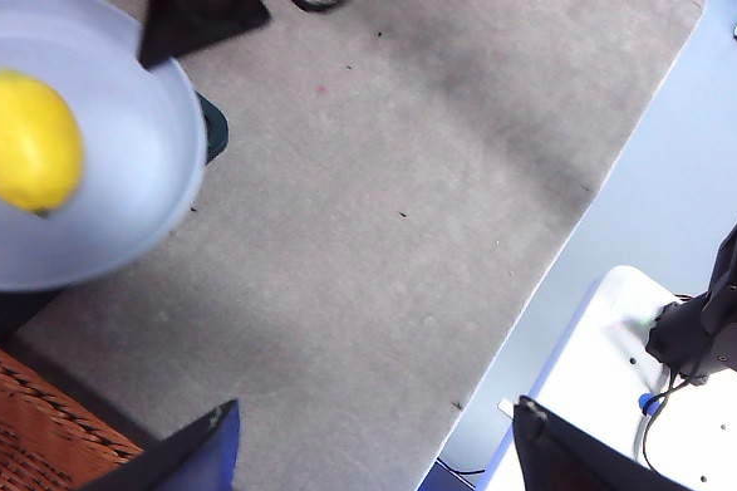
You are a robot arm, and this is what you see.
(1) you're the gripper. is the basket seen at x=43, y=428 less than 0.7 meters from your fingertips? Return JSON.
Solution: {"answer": true}
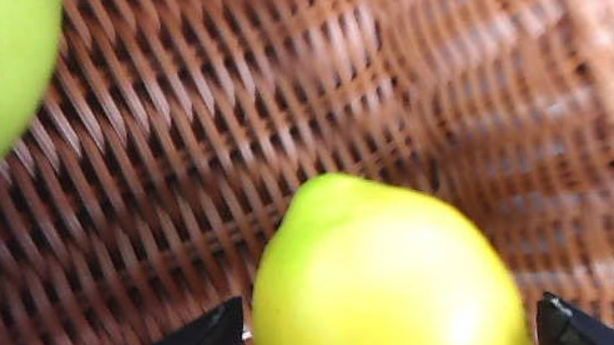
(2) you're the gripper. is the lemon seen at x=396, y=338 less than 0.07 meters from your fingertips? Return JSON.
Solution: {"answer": true}
